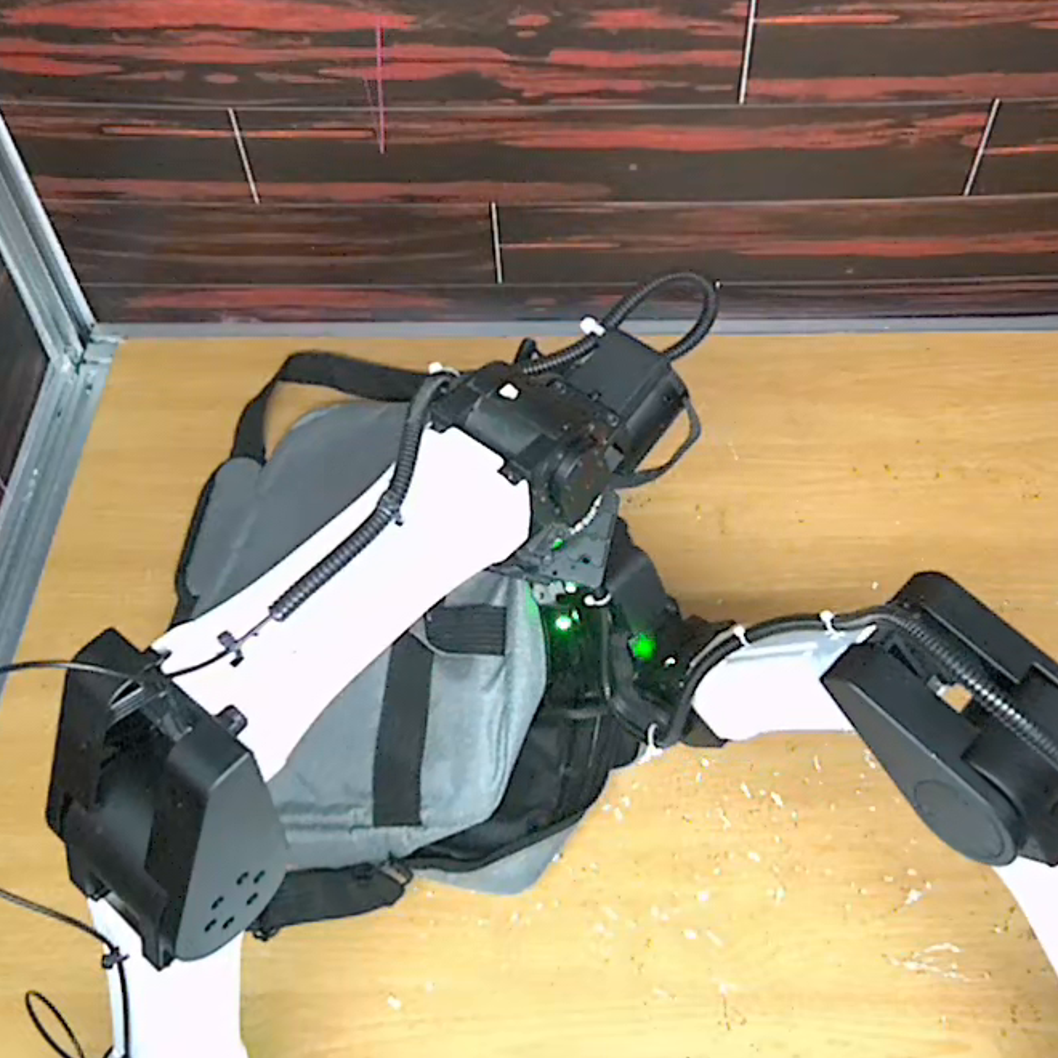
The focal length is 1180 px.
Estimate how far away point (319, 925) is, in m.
0.838
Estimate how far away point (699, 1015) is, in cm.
81.5
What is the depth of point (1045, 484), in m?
1.100
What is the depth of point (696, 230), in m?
1.146
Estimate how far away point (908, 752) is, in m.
0.573
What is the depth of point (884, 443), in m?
1.137
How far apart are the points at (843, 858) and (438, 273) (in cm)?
66.7
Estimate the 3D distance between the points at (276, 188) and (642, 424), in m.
0.592
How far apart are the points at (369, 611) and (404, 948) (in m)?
0.446
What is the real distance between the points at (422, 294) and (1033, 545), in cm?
64.3
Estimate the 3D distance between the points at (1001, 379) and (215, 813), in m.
0.956
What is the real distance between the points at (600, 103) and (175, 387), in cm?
51.5
